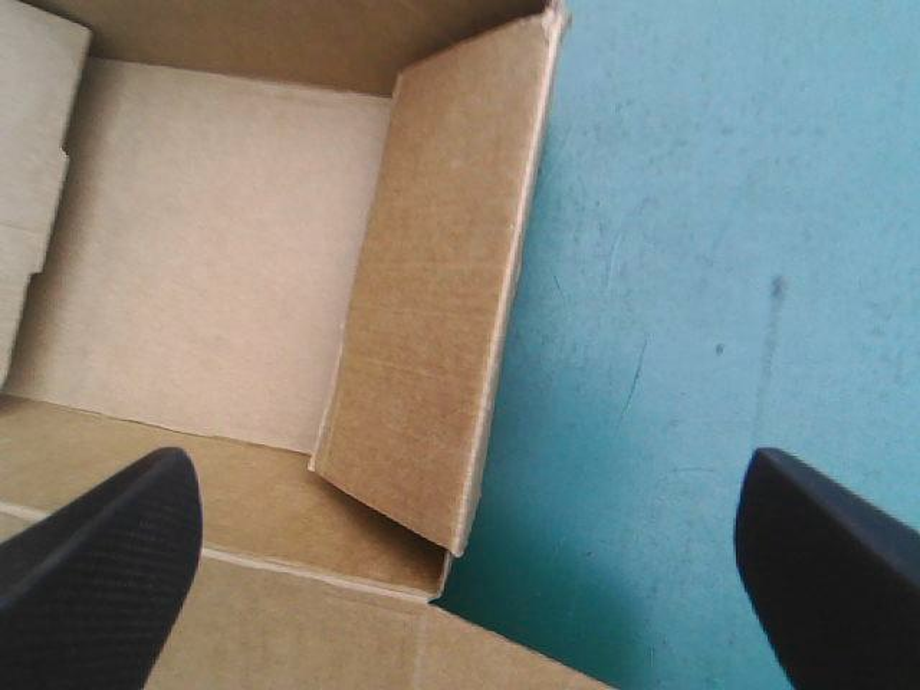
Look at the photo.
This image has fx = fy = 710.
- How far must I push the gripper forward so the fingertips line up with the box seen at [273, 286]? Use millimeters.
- 221 millimeters
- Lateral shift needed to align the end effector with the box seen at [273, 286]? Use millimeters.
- 91 millimeters to the left
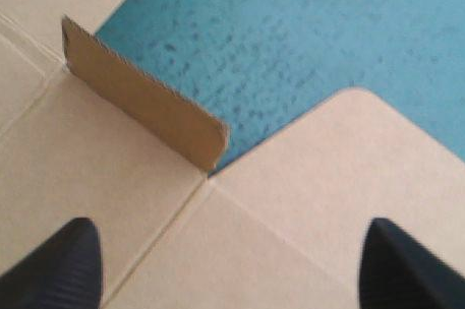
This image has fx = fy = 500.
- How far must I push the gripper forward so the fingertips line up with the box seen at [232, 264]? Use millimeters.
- 130 millimeters
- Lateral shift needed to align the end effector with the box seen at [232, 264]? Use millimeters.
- 3 millimeters to the right
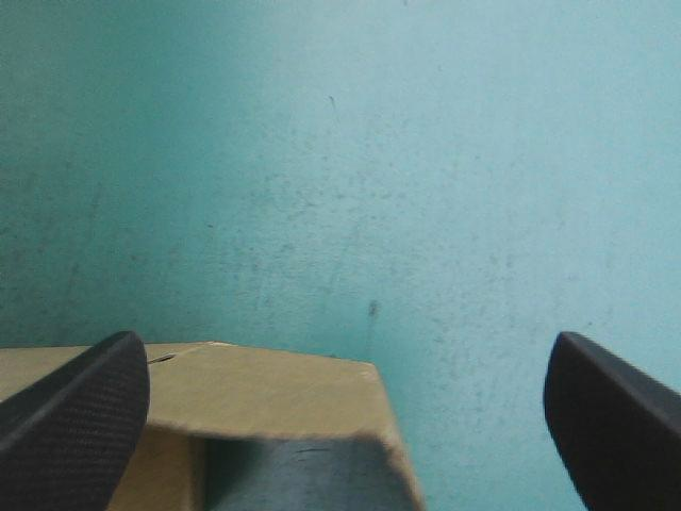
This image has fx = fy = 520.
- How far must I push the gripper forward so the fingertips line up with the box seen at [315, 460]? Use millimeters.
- 142 millimeters
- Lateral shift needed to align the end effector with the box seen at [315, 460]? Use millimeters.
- 16 millimeters to the left
